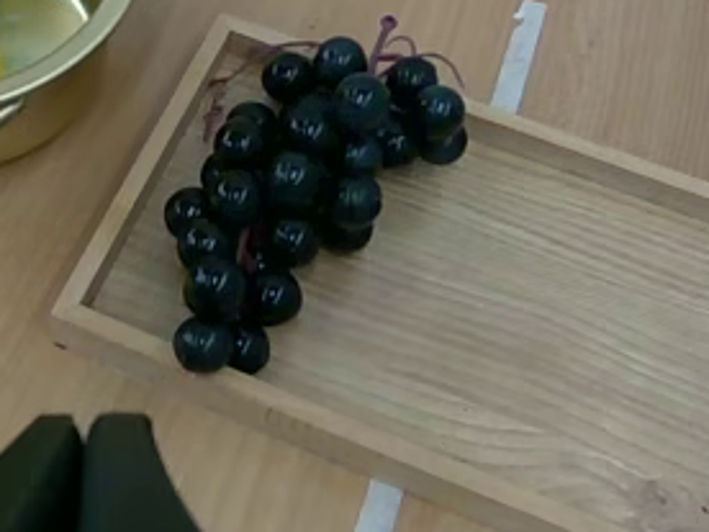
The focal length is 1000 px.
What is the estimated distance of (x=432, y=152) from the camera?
15.61 inches

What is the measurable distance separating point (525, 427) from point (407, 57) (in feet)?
0.486

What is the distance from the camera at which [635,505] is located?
369 millimetres

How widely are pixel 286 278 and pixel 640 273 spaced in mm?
149

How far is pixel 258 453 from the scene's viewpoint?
14.28 inches

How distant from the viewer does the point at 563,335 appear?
397 mm

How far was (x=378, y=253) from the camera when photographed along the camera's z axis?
0.401 meters

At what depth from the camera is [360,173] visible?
14.75 inches

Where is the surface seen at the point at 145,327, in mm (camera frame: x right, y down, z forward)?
(-79, 23, 370)

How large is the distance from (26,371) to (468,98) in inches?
8.96

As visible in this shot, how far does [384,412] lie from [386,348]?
0.084ft

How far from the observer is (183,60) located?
1.456 feet

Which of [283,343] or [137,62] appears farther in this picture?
[137,62]

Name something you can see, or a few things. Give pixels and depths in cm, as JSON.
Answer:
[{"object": "wooden tray", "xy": [607, 332], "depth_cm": 40.0}]

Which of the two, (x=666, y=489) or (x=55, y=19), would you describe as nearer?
(x=666, y=489)

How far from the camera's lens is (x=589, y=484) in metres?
0.370

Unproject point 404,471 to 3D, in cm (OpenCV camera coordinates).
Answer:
(1.6, 7.0, 35.2)

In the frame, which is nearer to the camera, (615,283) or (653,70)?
(615,283)
